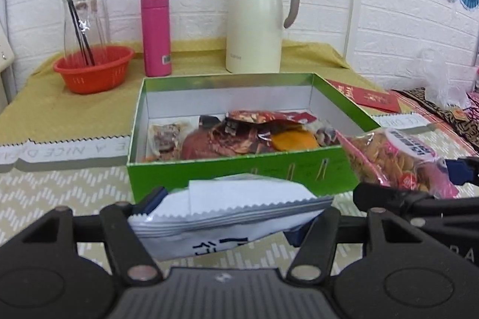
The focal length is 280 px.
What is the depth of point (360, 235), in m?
0.087
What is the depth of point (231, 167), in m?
0.240
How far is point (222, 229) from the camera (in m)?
0.100
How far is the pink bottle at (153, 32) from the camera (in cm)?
60.8
